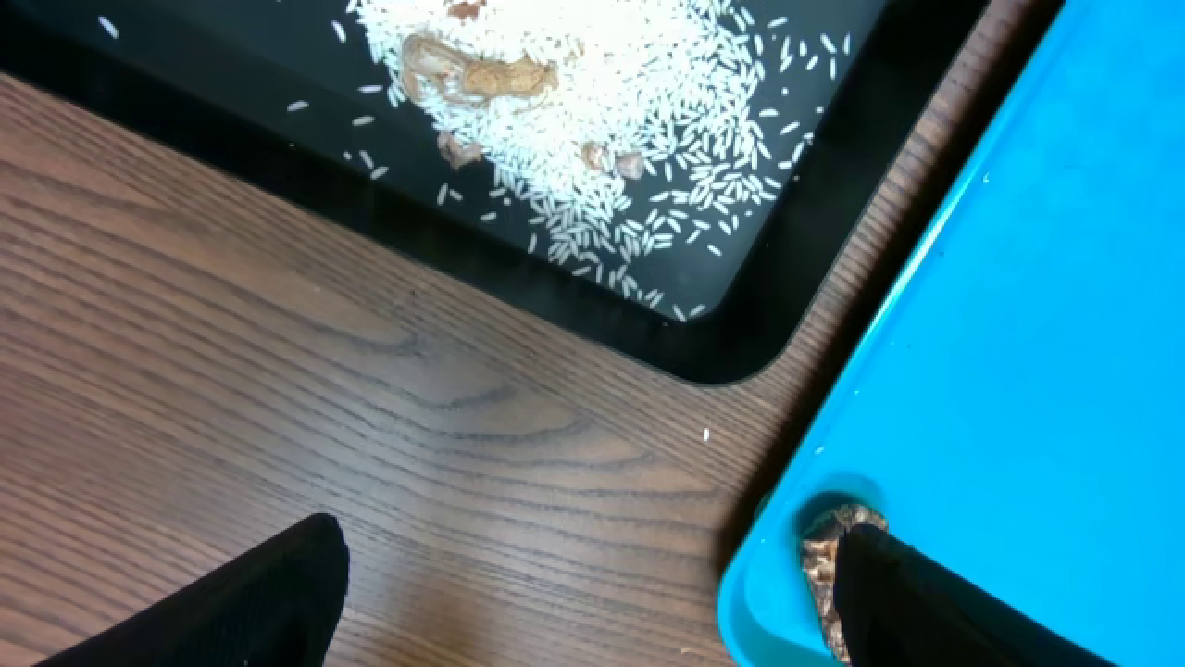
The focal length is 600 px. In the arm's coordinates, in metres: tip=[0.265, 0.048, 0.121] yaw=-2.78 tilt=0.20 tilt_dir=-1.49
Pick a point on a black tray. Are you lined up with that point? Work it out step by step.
Black tray: at (199, 76)
Where the gripper would land: (573, 337)
Gap right in the picture ≈ -0.119 m
Gap up in the picture ≈ 0.087 m
Picture right, in the arm's axes = (cos(yaw), sin(yaw)) = (cos(-2.78), sin(-2.78)) = (-0.935, -0.354)
Picture up, in the arm's axes = (-sin(yaw), cos(yaw)) = (0.354, -0.935)
Move = gap right × picture right + gap up × picture up = -0.119 × (-0.935, -0.354) + 0.087 × (0.354, -0.935) = (0.142, -0.039) m
New position = tip + move = (0.265, 0.048) + (0.142, -0.039) = (0.407, 0.009) m
Length of the move = √(0.142² + (-0.039)²) = 0.147 m
Lined up (within 0.02 m)? 0.147 ≥ 0.02, so no
